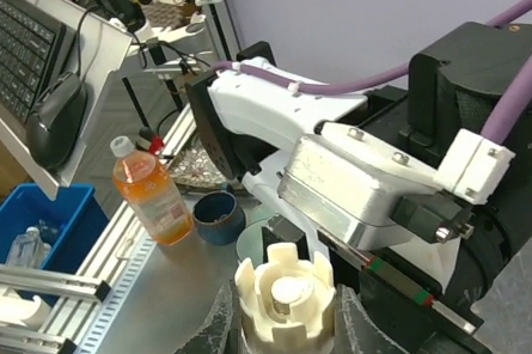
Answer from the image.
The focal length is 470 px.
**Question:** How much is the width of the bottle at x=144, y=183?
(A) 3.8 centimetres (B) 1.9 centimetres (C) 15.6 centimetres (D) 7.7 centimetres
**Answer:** (D) 7.7 centimetres

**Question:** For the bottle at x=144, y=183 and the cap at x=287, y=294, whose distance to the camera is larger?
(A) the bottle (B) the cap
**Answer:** (A) the bottle

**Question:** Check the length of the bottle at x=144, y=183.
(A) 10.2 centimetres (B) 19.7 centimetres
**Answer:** (B) 19.7 centimetres

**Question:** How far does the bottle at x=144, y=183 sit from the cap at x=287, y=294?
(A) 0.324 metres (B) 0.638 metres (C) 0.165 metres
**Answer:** (B) 0.638 metres

